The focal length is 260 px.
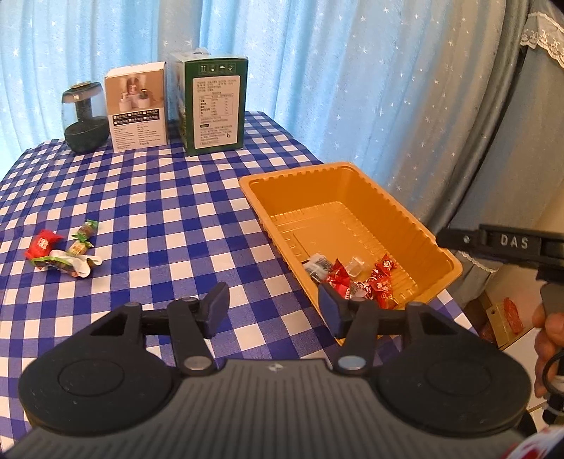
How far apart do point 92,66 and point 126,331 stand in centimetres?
92.0

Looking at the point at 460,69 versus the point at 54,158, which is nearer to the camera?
the point at 54,158

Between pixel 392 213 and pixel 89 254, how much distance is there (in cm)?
45.5

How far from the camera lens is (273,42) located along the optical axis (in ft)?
2.126

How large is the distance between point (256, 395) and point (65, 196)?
1.720 feet

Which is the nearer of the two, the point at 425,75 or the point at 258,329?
the point at 258,329

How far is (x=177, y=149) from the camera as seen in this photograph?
550 millimetres

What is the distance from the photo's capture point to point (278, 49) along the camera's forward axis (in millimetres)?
668

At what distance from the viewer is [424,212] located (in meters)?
1.149

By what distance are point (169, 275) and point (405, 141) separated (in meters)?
1.091

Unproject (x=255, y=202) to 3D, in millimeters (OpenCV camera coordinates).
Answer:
(-25, -26, 334)

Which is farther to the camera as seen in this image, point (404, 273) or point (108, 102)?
point (108, 102)

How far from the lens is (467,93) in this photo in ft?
2.488

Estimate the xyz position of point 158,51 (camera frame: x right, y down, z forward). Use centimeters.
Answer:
(-32.6, -48.4, 57.4)

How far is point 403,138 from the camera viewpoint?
1.006 metres

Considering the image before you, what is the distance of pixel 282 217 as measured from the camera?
41.7 centimetres

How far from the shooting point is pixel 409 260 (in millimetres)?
351
